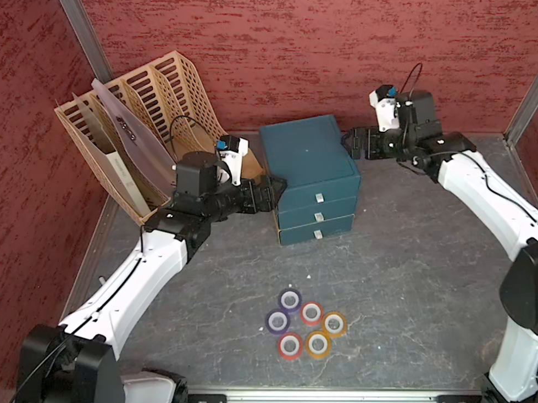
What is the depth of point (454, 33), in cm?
100.3
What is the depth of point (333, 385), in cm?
79.6
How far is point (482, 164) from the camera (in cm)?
60.1
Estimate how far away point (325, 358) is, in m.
0.83
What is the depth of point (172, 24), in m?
0.99
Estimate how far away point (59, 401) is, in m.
0.42
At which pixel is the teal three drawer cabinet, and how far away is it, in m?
(317, 200), 0.850 m
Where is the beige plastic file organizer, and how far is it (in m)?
(134, 135), 1.071 m
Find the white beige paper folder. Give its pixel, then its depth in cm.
(107, 147), 78.6 cm
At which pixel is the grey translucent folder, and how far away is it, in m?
(157, 164), 1.148 m
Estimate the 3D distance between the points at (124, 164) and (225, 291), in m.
0.36
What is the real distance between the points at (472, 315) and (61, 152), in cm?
101.1
